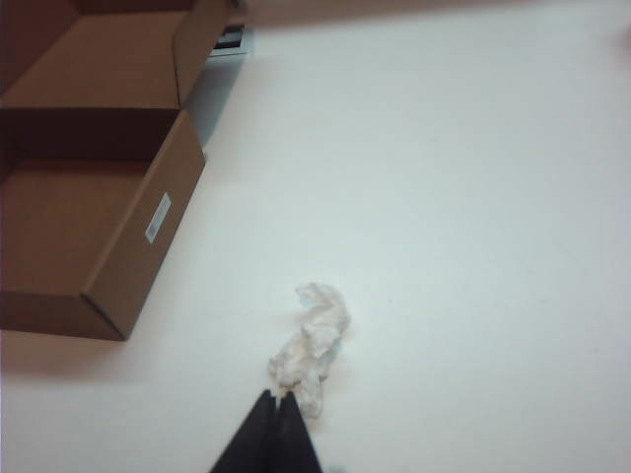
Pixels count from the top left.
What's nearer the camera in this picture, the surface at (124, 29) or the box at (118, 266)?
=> the box at (118, 266)
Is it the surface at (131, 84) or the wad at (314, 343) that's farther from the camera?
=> the surface at (131, 84)
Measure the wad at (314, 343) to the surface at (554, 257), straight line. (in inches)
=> approx. 7.3 inches
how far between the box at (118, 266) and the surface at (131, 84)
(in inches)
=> approx. 8.0 inches
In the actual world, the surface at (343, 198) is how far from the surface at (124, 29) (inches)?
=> approx. 12.7 inches
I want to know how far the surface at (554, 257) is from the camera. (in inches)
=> approx. 13.0 inches
